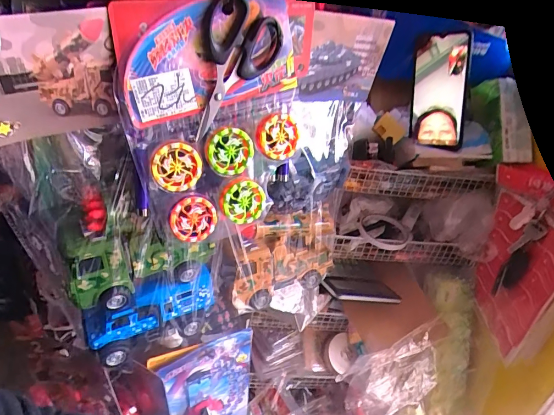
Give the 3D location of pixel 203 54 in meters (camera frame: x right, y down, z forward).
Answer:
(-0.060, -0.124, 0.314)

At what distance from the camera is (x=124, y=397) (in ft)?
1.77

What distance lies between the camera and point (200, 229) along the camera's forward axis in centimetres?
35.8

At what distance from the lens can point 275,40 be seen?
336mm

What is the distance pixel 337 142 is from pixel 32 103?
297 mm

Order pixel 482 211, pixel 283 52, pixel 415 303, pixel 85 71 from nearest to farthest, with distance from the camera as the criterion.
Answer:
pixel 85 71
pixel 283 52
pixel 482 211
pixel 415 303

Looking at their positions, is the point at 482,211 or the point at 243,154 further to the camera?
the point at 482,211

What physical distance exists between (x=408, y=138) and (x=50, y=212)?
19.17 inches

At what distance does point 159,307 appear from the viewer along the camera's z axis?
43.2cm

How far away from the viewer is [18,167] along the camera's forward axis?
0.31 m

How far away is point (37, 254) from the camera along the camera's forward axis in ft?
1.18

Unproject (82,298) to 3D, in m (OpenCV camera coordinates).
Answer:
(-0.189, 0.089, 0.378)

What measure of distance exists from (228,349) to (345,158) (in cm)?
31.3

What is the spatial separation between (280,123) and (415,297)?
0.48m

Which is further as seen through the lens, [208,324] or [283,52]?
[208,324]

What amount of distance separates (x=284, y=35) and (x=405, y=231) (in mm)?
453

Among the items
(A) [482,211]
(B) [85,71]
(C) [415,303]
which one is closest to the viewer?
(B) [85,71]

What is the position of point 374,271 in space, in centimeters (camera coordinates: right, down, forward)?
(17.5, 11.5, 69.5)

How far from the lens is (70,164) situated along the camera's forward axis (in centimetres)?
33.2

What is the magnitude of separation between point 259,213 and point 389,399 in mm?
412

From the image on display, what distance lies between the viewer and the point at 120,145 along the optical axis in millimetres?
364

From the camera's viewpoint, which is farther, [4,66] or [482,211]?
[482,211]

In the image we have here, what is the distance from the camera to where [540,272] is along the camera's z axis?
52.4 cm
